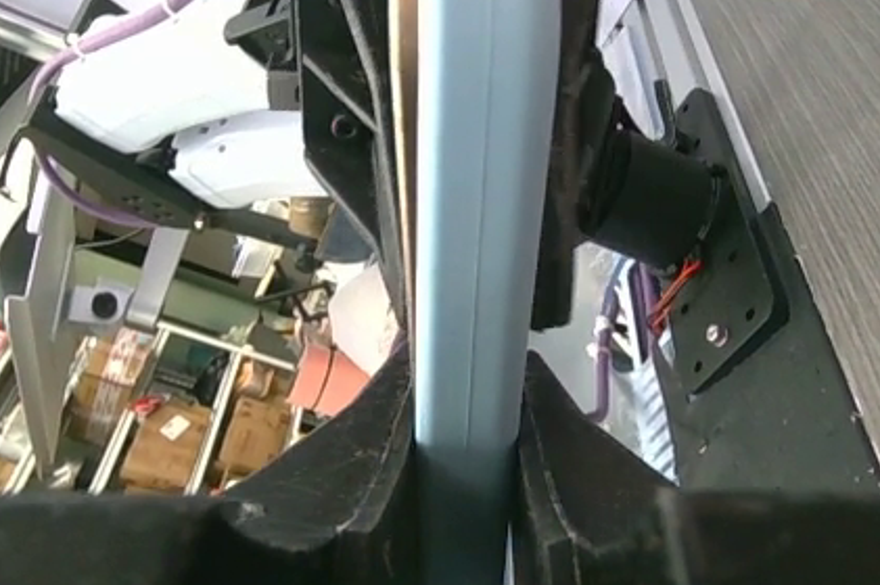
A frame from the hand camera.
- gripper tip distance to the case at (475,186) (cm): 8
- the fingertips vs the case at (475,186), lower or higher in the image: lower
